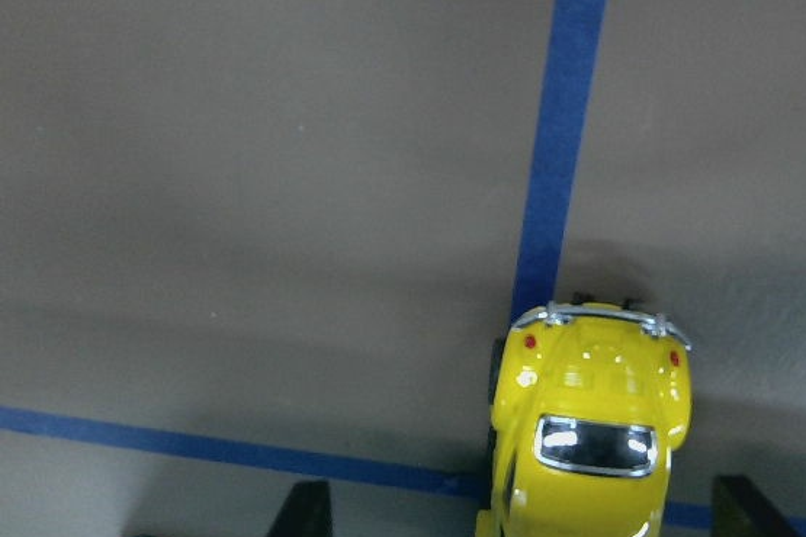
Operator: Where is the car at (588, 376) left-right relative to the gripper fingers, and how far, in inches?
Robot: 0.6 in to the right
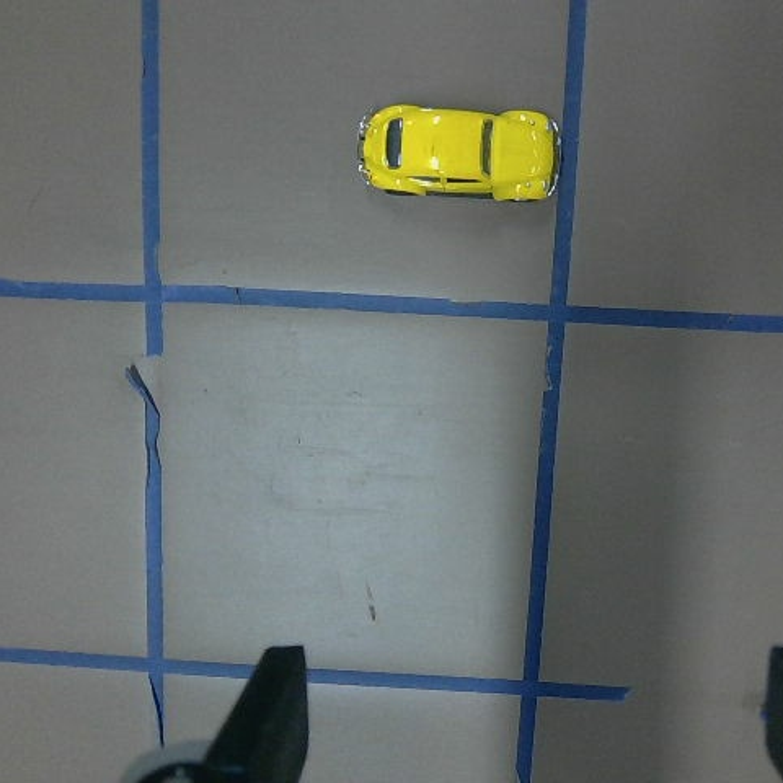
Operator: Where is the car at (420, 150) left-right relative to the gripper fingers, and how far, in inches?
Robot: 1.7 in to the left
